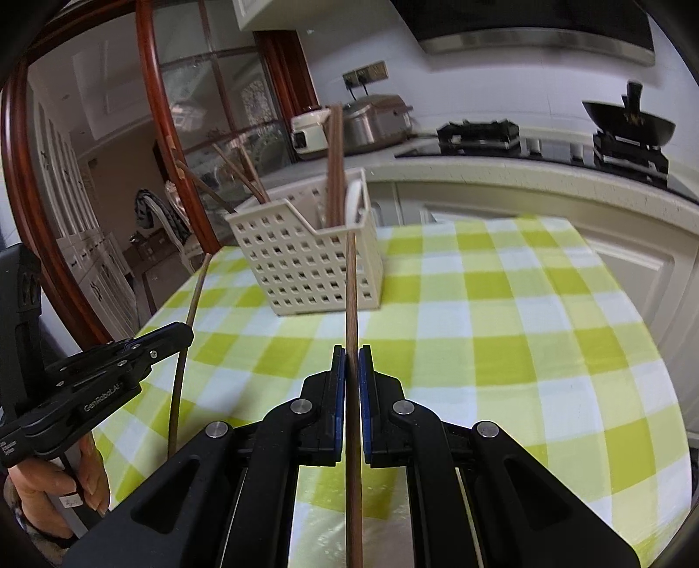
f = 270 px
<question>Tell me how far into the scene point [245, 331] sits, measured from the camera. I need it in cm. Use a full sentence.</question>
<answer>Point [245, 331] lies at roughly 33.8 centimeters from the camera.</answer>
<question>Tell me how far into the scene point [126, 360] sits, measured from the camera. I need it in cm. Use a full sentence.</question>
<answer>Point [126, 360] lies at roughly 11.2 centimeters from the camera.</answer>
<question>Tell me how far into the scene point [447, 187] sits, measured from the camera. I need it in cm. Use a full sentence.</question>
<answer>Point [447, 187] lies at roughly 51.9 centimeters from the camera.</answer>
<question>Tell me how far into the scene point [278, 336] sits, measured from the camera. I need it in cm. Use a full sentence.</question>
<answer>Point [278, 336] lies at roughly 31.5 centimeters from the camera.</answer>
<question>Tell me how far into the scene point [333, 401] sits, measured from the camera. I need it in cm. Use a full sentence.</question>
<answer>Point [333, 401] lies at roughly 8.1 centimeters from the camera.</answer>
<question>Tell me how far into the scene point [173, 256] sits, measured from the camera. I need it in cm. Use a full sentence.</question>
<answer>Point [173, 256] lies at roughly 373.4 centimeters from the camera.</answer>
